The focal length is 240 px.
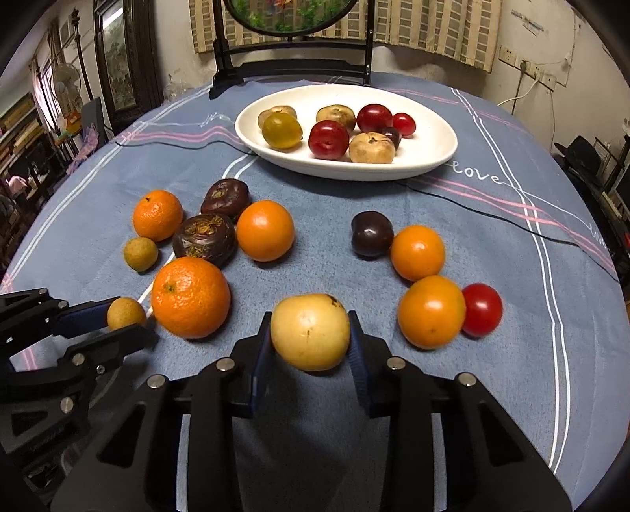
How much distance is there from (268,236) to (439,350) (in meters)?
0.121

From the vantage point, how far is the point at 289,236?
147 millimetres

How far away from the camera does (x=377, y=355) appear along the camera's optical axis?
86mm

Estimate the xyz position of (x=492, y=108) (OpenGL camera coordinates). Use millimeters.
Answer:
(446, 366, -383)

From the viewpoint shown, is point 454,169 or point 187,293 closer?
point 187,293

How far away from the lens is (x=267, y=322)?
0.109 meters

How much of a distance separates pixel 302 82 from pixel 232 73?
7.19 inches

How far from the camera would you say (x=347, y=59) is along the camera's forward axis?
83.1 centimetres

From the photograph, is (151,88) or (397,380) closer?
(397,380)

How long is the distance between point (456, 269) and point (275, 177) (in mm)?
173

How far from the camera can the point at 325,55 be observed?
843mm

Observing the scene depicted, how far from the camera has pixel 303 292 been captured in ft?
0.477

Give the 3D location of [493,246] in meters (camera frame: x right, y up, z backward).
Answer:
(0.151, 0.009, -0.160)

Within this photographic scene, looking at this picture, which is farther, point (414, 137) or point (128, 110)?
point (128, 110)

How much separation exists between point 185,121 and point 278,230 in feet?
1.170

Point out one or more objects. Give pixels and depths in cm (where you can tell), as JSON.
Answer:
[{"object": "round painted panel", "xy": [291, 14]}, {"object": "pale yellow pear-like fruit", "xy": [310, 332], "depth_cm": 9.4}, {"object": "dark plum", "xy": [371, 233], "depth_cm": 14.8}, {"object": "red tomato-like fruit", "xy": [482, 309], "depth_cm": 10.8}]

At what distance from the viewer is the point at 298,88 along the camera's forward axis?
304 mm

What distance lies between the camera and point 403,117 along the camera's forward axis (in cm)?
24.0
